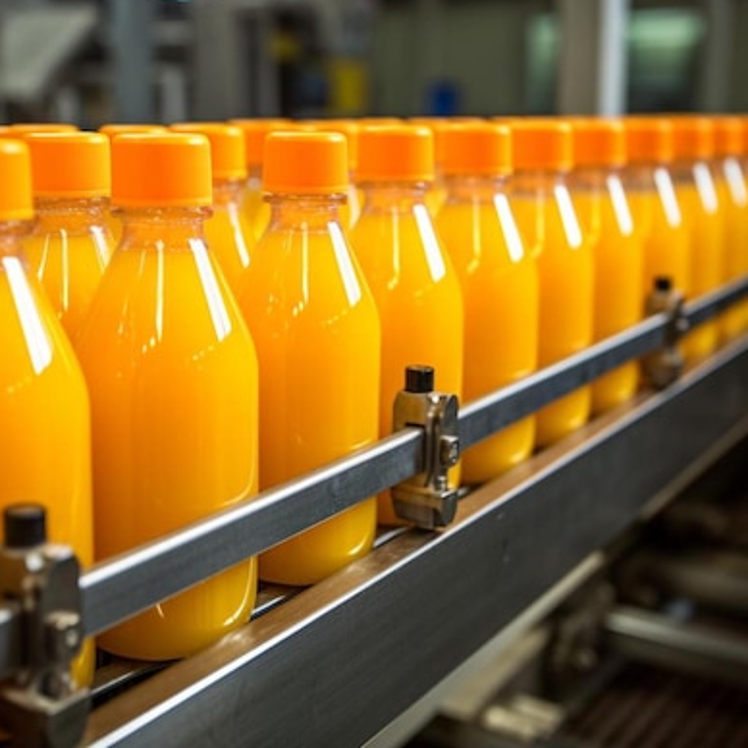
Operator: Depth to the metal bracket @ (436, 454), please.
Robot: Around 0.711 metres.
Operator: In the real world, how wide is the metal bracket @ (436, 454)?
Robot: Close to 0.027 metres.
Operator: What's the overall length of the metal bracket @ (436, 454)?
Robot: Roughly 0.067 metres at its longest.
